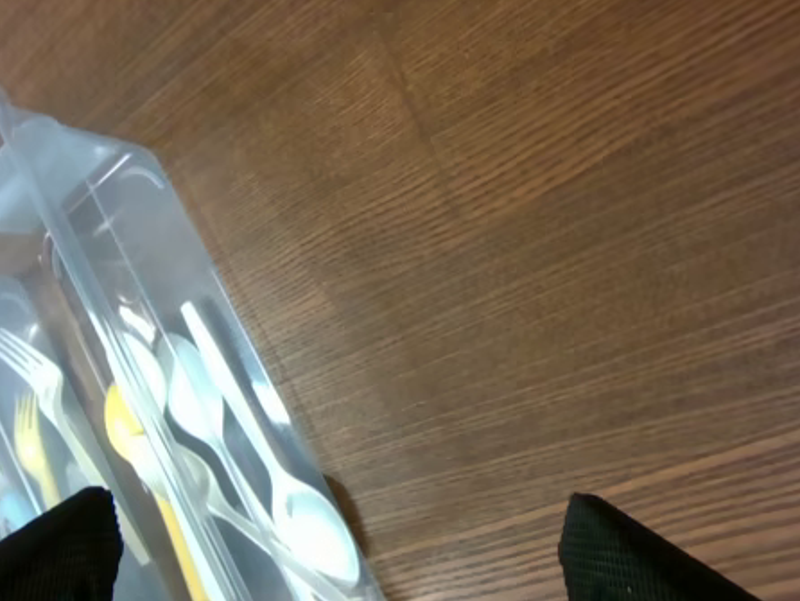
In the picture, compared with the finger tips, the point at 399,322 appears higher.
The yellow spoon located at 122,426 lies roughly 273 millimeters from the fingertips.
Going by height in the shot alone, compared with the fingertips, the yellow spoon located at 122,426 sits higher.
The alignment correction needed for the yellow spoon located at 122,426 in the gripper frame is 126 millimeters left and 132 millimeters down.
